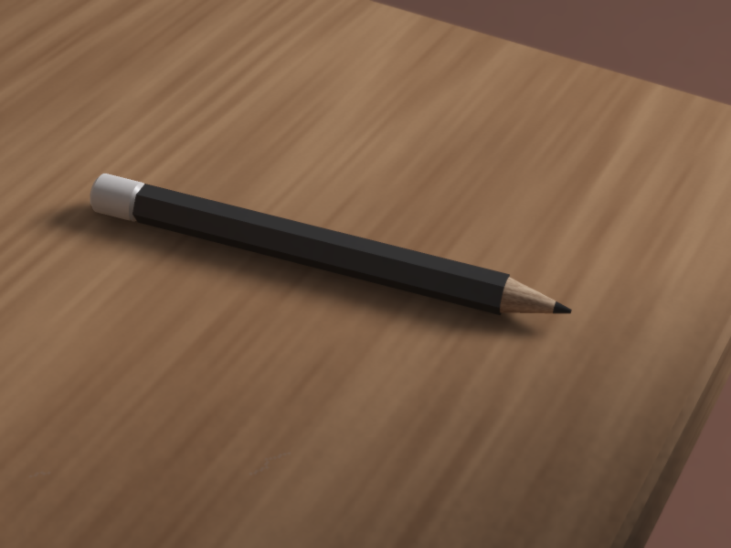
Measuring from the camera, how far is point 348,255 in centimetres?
34.6

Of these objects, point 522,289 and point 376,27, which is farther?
point 376,27

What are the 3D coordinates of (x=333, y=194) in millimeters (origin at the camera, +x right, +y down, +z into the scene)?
(-8, -21, 378)

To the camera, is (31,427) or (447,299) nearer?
(31,427)

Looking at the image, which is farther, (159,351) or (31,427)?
(159,351)

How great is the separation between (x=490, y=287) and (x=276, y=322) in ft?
0.17

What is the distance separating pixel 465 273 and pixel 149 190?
83mm

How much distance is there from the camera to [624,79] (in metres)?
0.43

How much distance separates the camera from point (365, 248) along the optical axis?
13.60 inches

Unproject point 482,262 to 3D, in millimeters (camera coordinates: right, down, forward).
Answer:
(29, -3, 359)

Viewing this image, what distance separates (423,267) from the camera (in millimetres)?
341

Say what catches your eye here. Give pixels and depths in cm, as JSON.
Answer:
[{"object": "pencil", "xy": [318, 247], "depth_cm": 34.8}]

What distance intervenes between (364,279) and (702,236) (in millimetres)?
90

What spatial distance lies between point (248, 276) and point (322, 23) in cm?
12.6

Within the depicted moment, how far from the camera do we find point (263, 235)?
0.35 metres

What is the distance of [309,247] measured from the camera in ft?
1.14

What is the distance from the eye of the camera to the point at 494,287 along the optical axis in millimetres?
337

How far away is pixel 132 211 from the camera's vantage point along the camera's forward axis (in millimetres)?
360
